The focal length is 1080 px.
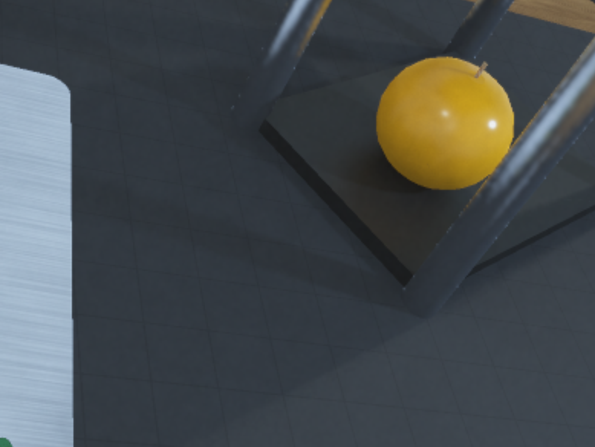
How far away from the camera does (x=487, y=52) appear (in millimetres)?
837

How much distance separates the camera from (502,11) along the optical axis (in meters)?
0.77

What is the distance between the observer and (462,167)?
620 millimetres

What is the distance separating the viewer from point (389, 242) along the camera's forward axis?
0.61m

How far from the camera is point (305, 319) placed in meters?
0.55

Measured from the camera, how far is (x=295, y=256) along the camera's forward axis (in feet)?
1.92

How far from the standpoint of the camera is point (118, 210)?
1.802 feet
